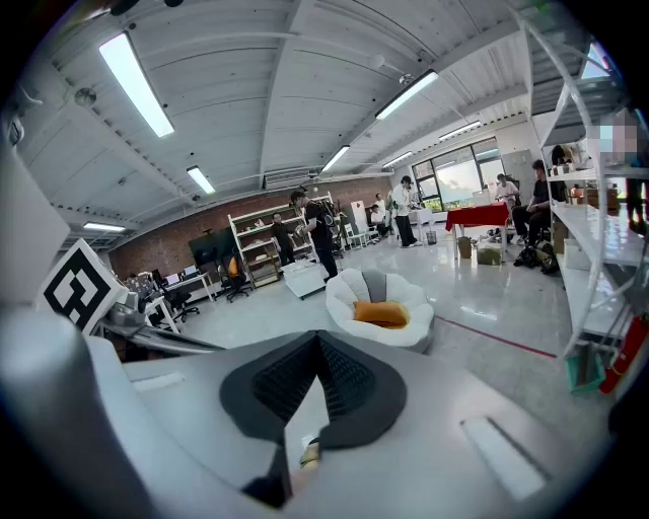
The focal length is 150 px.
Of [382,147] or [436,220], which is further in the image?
[436,220]

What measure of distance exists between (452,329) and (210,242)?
191.01 inches

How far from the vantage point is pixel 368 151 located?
408.9 cm

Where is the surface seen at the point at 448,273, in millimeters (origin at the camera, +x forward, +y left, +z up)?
(1685, -1700, -226)

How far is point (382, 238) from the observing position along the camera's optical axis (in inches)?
203.73

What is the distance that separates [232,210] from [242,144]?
7.542 feet

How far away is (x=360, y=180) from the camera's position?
5.502 metres

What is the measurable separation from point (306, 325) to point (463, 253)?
8.320 feet

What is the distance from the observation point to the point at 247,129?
190.5 cm

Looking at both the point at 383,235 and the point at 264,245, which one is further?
the point at 383,235

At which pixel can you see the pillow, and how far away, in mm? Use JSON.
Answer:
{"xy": [381, 313], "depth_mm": 949}

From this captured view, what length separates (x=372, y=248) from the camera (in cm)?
421.5

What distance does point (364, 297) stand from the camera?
126.2 cm

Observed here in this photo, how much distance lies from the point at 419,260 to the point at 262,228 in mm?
3774

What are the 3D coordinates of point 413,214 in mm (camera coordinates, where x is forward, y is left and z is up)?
(3343, -2254, 1027)

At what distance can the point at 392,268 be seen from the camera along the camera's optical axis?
2.506 meters

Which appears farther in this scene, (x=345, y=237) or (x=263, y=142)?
(x=345, y=237)

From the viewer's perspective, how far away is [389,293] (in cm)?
126.2
